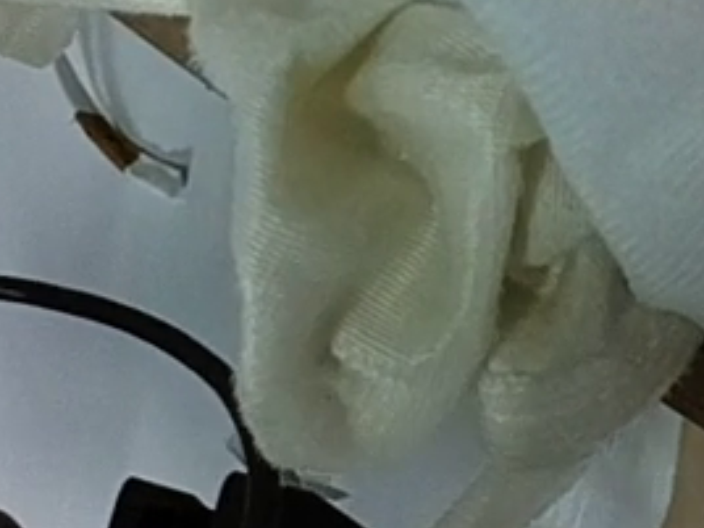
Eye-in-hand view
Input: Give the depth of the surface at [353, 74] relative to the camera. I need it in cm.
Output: The depth is 9.6 cm.
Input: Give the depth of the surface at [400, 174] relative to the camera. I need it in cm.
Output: The depth is 9.8 cm.
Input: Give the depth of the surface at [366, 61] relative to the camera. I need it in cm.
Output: The depth is 9.5 cm.
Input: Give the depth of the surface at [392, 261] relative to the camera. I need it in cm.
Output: The depth is 9.9 cm.
